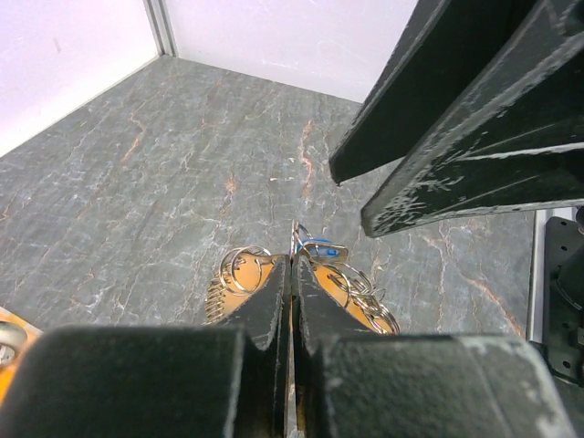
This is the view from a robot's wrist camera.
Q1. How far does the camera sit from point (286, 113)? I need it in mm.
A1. Roughly 583 mm.

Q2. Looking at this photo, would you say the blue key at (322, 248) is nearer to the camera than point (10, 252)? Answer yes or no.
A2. yes

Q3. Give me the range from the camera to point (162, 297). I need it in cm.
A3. The depth is 36.6 cm.

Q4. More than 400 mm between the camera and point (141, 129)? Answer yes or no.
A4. yes

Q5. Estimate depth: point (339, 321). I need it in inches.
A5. 3.3 in from the camera.

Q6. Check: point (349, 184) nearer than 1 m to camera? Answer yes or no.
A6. yes

